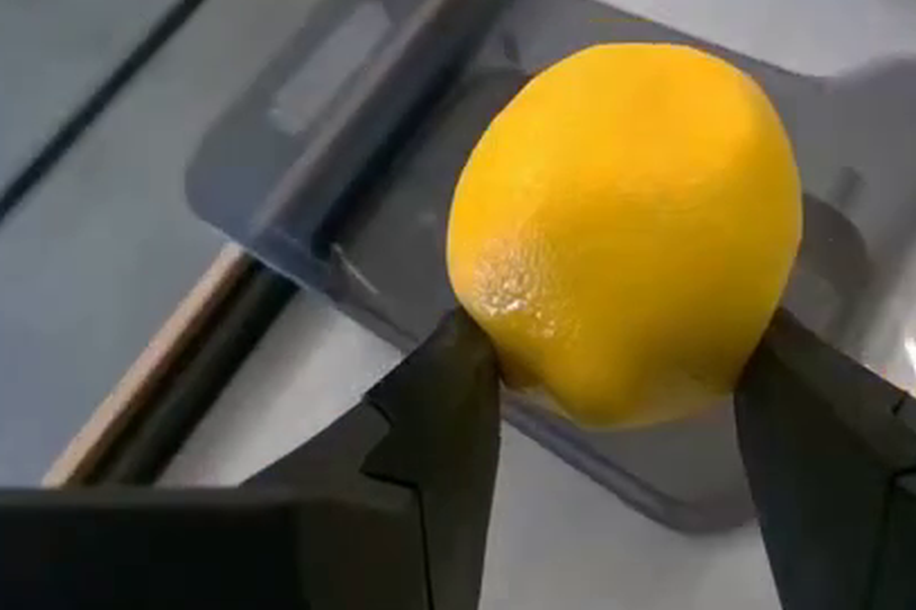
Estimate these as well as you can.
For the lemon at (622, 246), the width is 4.4 cm.
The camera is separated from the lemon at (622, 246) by 8.5 cm.
